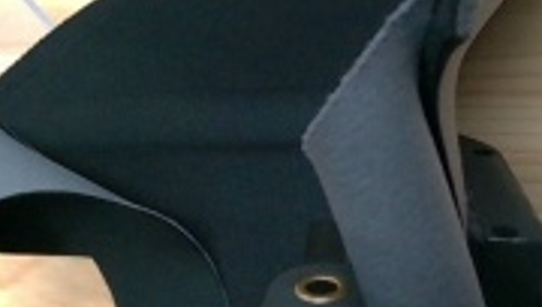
Find a black cloth. Give the pixel, then the depth in millimeters. It may not be in the frame, in which case answer "unknown". -> column 212, row 73, 204 millimeters
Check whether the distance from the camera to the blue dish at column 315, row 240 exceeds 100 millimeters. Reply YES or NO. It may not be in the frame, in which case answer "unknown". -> unknown
The spot at column 158, row 61 is less than 100 millimeters from camera, true? Reply YES or NO. -> NO
